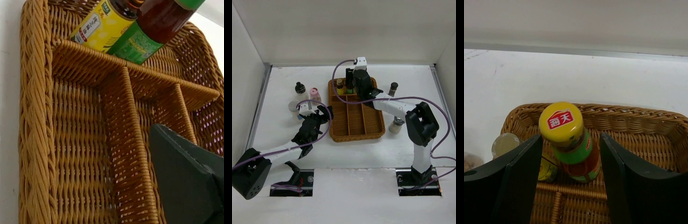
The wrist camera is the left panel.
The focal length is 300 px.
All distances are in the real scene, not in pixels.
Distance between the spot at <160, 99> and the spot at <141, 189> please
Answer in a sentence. From the spot at <160, 99> to the spot at <141, 189> it is 15.2cm.
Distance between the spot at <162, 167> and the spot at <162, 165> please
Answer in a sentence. From the spot at <162, 167> to the spot at <162, 165> it is 0.1cm.
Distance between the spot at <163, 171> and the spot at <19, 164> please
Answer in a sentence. From the spot at <163, 171> to the spot at <19, 164> it is 17.1cm.
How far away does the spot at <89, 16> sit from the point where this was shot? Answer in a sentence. Relative to the camera, the spot at <89, 16> sits at a depth of 29.2cm.
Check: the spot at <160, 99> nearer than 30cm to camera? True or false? false
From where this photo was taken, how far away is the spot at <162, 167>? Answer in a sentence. In this image, the depth of the spot at <162, 167> is roughly 12.8cm.
